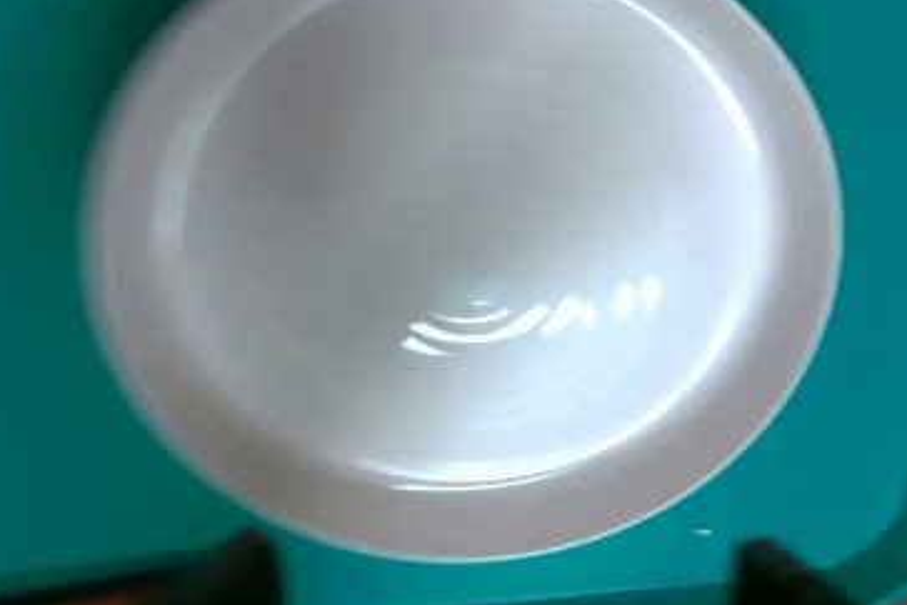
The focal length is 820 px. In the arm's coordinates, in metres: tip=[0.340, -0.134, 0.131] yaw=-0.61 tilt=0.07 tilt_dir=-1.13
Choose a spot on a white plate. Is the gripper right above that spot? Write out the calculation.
White plate: pixel (465, 203)
Spot straight below the gripper: (476, 178)
Offset right in the picture ~ -0.003 m
Offset up in the picture ~ -0.007 m
Picture right, in the arm's axes = (cos(yaw), sin(yaw)) = (cos(-0.61), sin(-0.61)) = (0.820, -0.573)
Picture up, in the arm's axes = (-sin(yaw), cos(yaw)) = (0.573, 0.820)
Move = offset right * picture right + offset up * picture up = -0.003 * (0.820, -0.573) + (-0.007) * (0.573, 0.820) = (-0.006, -0.004) m
Goal = tip + move = (0.340, -0.134) + (-0.006, -0.004) = (0.334, -0.138) m
Distance to move = sqrt((-0.006)**2 + (-0.004)**2) = 0.007 m
Lined up (within 0.02 m)? 0.007 < 0.02, so yes
